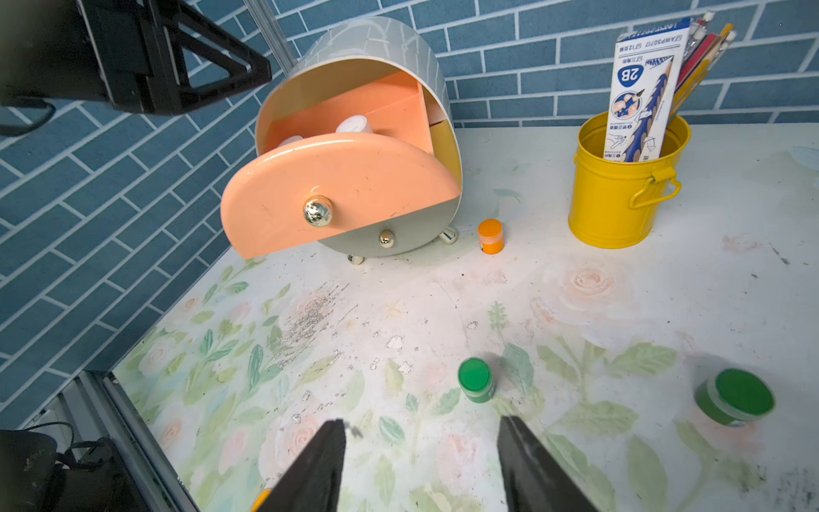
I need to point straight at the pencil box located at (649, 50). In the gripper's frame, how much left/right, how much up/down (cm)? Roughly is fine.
Right by 20 cm, up by 13 cm

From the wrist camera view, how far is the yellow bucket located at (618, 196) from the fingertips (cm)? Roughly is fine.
32 cm

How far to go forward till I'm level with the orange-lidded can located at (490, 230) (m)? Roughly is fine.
0.30 m

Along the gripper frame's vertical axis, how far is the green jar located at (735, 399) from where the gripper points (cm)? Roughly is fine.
Down by 9 cm

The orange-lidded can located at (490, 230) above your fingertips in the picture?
Yes

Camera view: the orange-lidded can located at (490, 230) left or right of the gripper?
Right

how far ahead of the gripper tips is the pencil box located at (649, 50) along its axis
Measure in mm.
232 mm

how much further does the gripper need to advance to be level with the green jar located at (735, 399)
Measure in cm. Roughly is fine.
9 cm

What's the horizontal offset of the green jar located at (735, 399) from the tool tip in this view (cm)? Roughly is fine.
Right by 24 cm

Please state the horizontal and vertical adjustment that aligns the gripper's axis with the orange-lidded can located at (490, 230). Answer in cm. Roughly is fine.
Right by 10 cm, down by 4 cm

